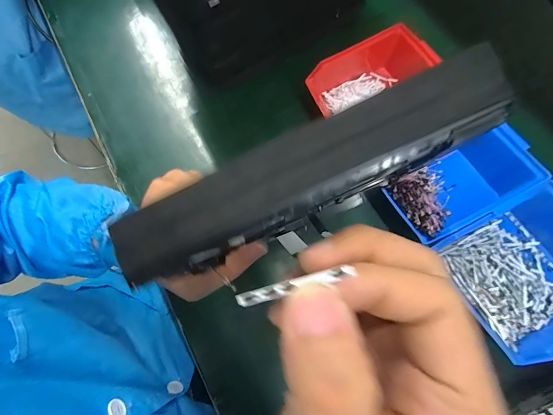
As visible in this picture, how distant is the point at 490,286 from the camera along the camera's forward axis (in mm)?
360

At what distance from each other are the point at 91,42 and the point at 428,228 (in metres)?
0.556

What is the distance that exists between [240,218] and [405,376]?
0.250ft

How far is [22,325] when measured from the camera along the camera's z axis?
0.252 m

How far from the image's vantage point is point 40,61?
678mm

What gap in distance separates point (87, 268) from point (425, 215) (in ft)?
1.110

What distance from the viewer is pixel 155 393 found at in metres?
0.343

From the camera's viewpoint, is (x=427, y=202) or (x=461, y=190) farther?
(x=461, y=190)

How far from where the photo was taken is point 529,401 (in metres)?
0.317

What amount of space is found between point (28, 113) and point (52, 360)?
842 millimetres

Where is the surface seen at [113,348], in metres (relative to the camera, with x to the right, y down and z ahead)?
(-0.179, 0.154, 0.338)

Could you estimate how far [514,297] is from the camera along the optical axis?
35.7cm

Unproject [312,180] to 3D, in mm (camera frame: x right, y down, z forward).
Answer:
(12, -9, 115)

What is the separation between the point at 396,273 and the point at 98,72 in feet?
1.795

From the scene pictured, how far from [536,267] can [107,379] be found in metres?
0.455

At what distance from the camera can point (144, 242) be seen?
0.375ft

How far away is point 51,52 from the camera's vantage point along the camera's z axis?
673 millimetres

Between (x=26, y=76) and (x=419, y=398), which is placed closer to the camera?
(x=419, y=398)

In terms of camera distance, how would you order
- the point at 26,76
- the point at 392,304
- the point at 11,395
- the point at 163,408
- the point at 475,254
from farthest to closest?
the point at 26,76
the point at 475,254
the point at 163,408
the point at 11,395
the point at 392,304

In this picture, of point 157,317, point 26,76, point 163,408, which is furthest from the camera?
point 26,76

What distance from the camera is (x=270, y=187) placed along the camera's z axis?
0.380ft

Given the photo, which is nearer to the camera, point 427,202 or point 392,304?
point 392,304

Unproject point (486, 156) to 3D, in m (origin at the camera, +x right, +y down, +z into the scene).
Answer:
(0.220, -0.054, 0.376)
